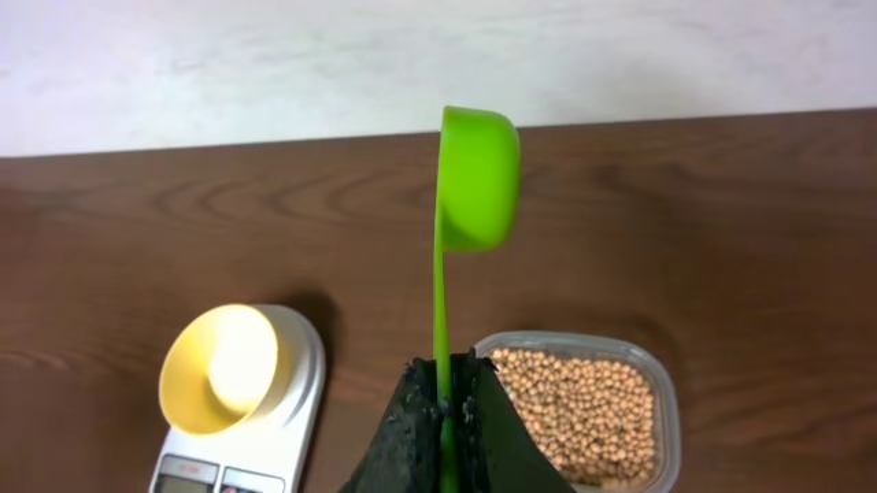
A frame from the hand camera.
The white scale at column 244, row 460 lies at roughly 419 mm from the camera.
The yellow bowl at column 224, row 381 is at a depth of 440 mm.
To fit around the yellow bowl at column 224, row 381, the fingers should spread 122 mm.
